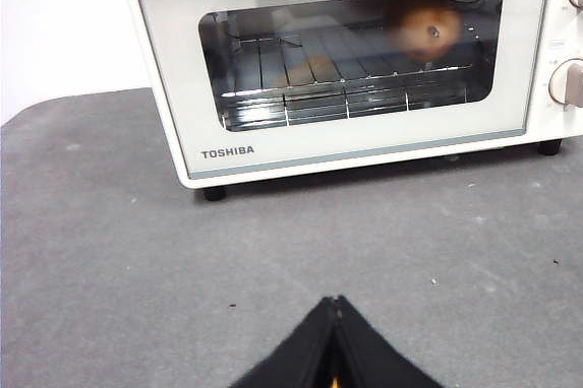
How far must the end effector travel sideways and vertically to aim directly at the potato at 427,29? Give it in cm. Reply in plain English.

To aim the arm at the potato at 427,29, jog it 7.0 cm right and 8.2 cm up.

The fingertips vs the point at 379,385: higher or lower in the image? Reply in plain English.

In the image, the fingertips appear higher than the point at 379,385.

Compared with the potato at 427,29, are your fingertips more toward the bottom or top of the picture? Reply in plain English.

The fingertips are closer to the bottom edge than the potato at 427,29.

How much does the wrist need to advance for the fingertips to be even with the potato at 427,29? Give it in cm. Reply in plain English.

Projected onto the approach axis, the distance from the fingertips to the potato at 427,29 comes to 27.0 cm.

